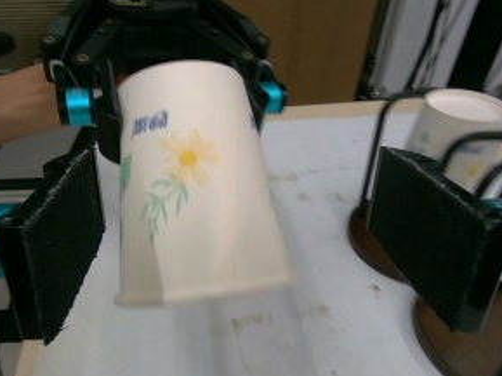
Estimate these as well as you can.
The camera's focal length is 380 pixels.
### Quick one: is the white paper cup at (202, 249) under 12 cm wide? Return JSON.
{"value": true}

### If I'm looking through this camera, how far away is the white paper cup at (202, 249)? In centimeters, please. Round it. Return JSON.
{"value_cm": 11}

